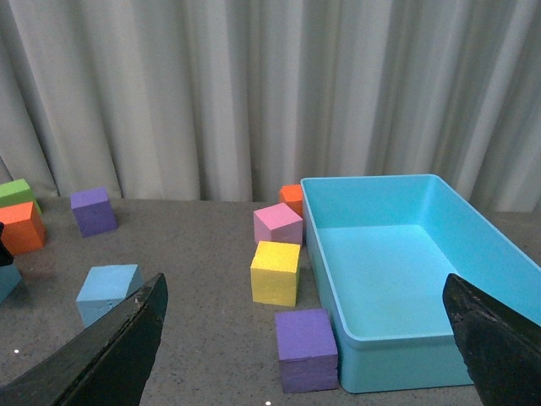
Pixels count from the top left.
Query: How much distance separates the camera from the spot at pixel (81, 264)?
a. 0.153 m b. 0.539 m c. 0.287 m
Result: b
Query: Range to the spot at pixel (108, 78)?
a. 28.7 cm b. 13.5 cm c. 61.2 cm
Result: c
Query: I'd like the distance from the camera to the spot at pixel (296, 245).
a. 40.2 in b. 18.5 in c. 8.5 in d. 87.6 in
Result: b
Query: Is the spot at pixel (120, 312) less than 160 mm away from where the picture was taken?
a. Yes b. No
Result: a
